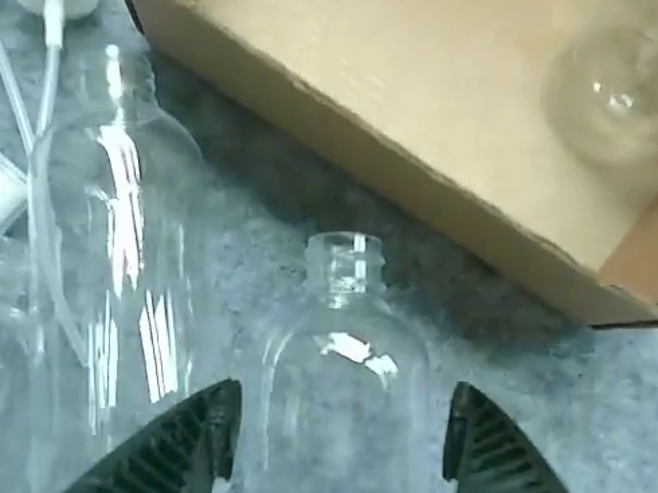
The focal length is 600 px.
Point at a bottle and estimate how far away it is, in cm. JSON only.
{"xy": [120, 270], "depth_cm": 16.6}
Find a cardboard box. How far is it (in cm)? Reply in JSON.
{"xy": [403, 69], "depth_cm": 17.3}
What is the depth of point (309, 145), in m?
0.166
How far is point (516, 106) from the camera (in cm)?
17.1
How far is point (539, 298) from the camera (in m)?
0.162
